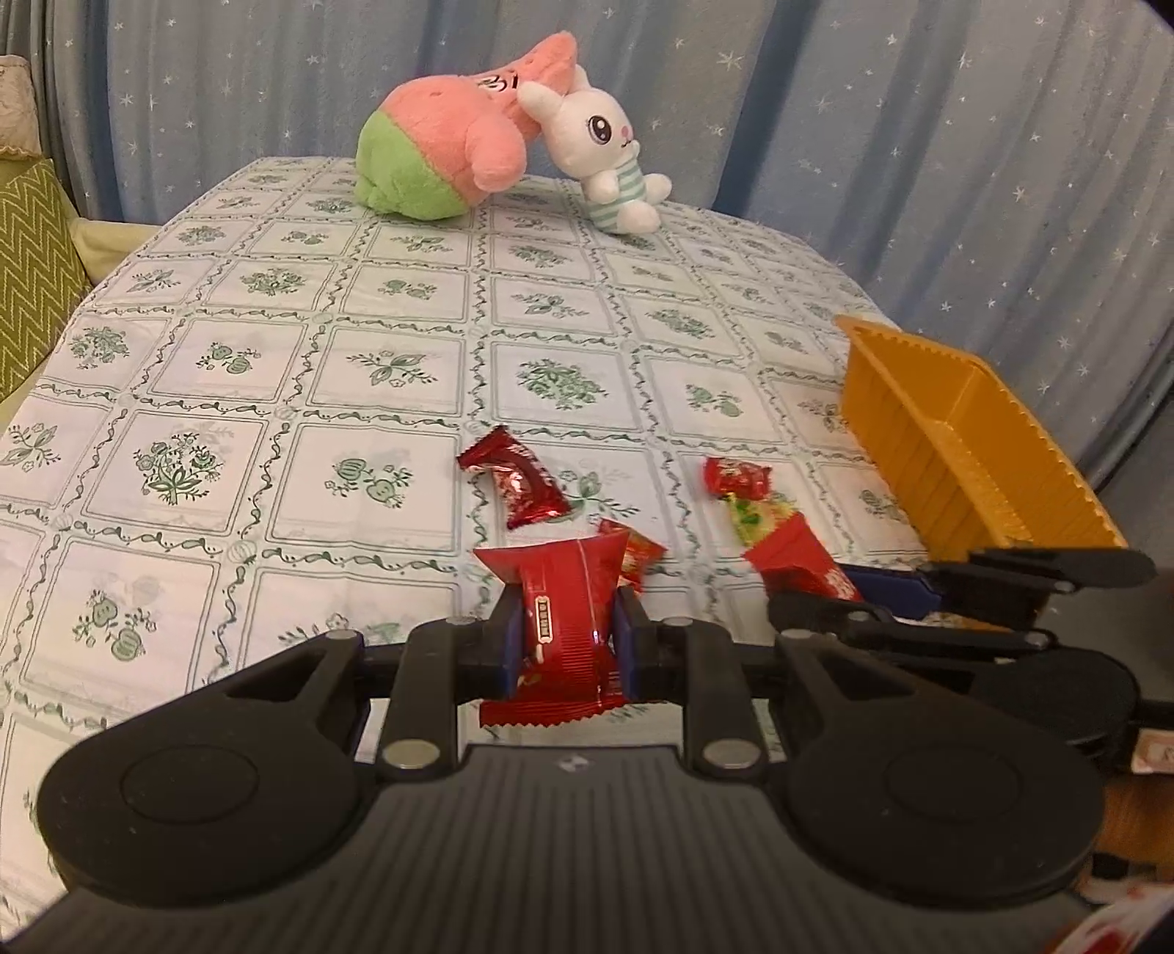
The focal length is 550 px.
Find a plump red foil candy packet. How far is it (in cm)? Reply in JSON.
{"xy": [532, 494], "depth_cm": 24.3}
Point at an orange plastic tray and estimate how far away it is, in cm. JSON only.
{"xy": [910, 415], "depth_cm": 28.2}
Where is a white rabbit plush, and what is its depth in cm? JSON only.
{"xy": [588, 133], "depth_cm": 43.4}
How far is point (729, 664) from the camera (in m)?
0.08
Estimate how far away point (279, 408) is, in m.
0.26
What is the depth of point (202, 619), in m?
0.17
